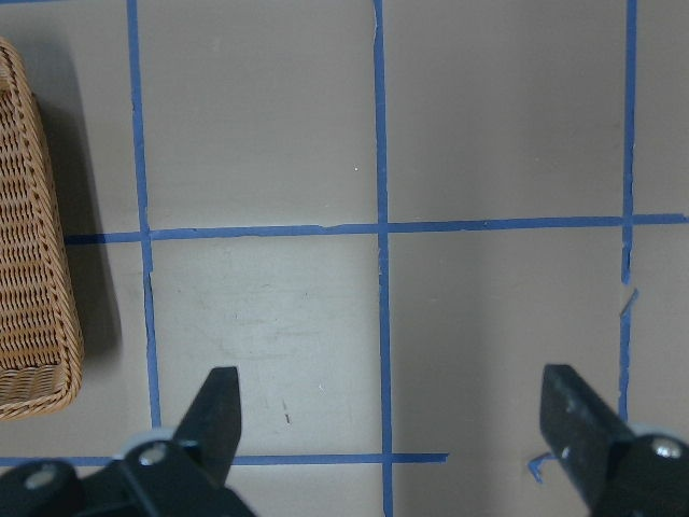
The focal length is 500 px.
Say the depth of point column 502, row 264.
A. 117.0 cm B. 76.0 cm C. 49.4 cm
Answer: C.
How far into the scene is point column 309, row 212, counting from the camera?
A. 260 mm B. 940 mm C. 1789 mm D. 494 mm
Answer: D.
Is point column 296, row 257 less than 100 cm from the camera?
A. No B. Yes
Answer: B.
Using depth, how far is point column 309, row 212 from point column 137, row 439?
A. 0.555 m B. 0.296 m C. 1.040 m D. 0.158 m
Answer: B.
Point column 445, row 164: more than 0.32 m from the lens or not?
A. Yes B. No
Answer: A.
